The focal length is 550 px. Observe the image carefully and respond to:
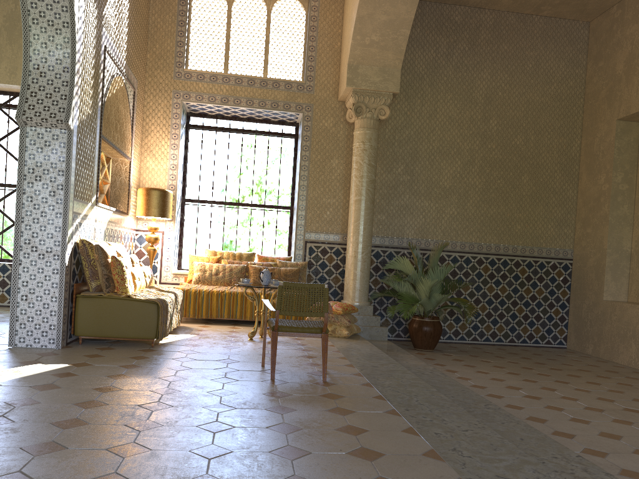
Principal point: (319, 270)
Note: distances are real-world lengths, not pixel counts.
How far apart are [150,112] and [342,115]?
14.7ft

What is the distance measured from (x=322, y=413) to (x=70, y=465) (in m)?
2.39

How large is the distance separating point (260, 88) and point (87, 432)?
10.3 m

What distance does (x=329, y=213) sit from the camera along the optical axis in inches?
524

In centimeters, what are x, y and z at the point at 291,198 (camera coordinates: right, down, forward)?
(-71, -184, 1414)

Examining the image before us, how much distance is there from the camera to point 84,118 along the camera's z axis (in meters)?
8.36

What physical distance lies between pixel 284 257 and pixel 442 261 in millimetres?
3945

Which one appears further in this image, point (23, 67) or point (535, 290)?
point (535, 290)

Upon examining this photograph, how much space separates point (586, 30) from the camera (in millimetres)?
14045

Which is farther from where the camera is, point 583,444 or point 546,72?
point 546,72

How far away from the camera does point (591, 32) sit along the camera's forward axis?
13933 mm

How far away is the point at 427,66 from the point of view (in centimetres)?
1354

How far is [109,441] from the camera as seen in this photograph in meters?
4.24

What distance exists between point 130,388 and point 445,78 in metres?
11.0

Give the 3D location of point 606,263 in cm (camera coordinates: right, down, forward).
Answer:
(666, -16, 1284)

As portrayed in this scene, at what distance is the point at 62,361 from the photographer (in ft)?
23.1

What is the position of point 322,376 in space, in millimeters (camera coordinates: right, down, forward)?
(43, 1317, 6859)

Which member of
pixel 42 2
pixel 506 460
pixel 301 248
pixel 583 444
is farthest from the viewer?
pixel 301 248

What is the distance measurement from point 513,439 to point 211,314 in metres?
7.50

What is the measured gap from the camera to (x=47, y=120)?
7573 millimetres

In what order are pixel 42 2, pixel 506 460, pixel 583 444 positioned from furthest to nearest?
pixel 42 2
pixel 583 444
pixel 506 460

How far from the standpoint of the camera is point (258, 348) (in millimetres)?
8926
